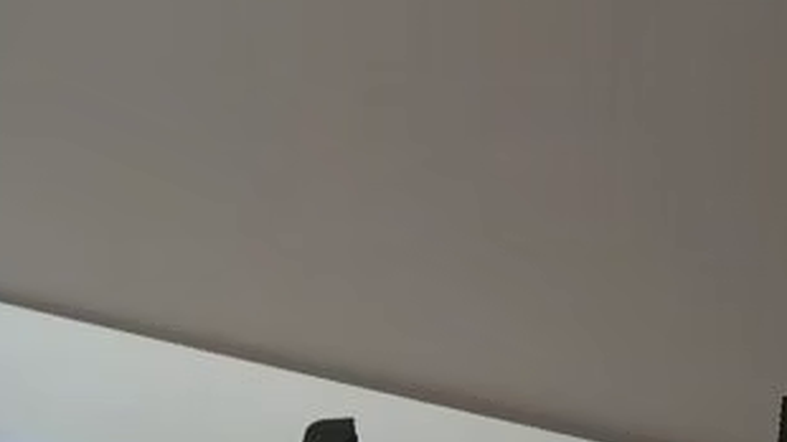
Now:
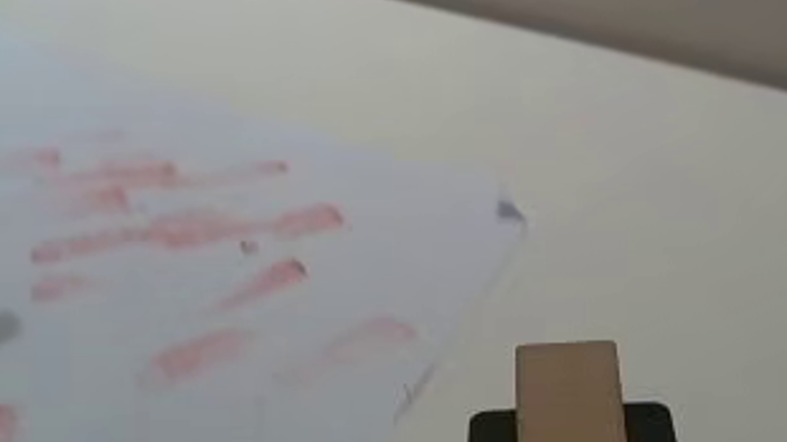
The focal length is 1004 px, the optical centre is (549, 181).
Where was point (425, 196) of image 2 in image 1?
out of view
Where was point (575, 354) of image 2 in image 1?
out of view
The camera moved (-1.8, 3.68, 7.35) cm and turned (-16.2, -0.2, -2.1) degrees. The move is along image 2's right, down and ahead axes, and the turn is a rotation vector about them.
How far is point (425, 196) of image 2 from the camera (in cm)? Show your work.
Same point in image 1: out of view, so can't triangulate
Estimated depth ~ 32.9 cm
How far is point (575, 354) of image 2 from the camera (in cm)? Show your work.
Same point in image 1: out of view, so can't triangulate
Estimated depth ~ 16.8 cm
